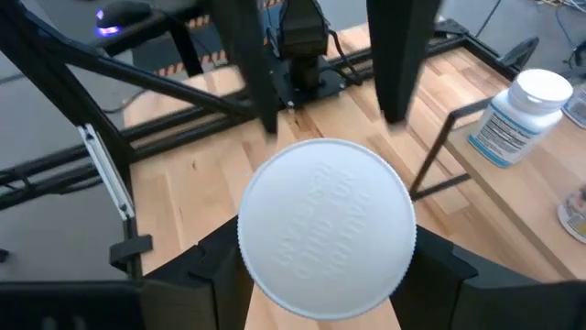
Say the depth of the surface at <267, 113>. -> 11 centimetres or so.
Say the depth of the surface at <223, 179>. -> 50 centimetres or so.
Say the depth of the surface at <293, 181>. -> 8 centimetres or so.
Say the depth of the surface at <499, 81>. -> 58 centimetres or so.
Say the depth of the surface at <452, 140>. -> 32 centimetres or so.
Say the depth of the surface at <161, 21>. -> 74 centimetres or so.
